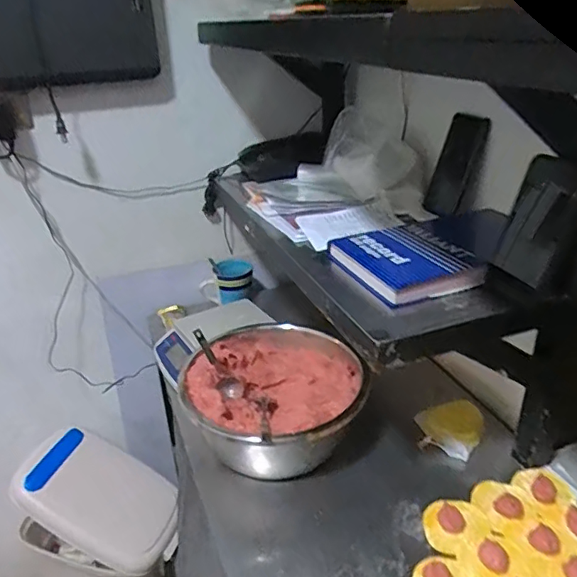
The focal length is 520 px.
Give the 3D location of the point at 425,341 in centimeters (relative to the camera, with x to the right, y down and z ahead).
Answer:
(15.0, 5.8, 57.6)

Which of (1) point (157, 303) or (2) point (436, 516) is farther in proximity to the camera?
(1) point (157, 303)

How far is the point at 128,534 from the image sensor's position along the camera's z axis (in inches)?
43.52

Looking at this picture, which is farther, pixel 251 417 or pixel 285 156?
pixel 285 156

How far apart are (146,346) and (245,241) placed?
340mm

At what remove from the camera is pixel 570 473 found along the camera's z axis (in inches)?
31.11

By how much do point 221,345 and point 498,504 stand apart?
1.564ft

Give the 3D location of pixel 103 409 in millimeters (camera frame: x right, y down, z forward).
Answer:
(-486, 318, 1379)

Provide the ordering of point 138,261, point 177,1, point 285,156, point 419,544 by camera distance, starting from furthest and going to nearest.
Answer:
point 138,261 → point 285,156 → point 177,1 → point 419,544

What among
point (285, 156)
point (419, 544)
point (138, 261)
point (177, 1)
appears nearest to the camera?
point (419, 544)

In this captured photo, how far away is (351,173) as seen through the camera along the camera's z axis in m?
0.941

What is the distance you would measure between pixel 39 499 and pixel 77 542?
0.124 metres

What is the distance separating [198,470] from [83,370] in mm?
563

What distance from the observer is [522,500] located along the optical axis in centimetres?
72.0

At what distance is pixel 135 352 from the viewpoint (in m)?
1.250

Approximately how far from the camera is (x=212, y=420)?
74.0 cm

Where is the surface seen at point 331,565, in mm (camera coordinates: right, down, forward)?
(53, 339, 641)

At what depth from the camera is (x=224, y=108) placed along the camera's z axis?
4.499 feet

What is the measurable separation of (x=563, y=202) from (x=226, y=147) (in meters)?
1.084

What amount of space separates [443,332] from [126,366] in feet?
2.917

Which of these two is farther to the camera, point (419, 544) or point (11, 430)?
point (11, 430)

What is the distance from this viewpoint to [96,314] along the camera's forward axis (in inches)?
46.65

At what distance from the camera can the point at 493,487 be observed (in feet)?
2.435
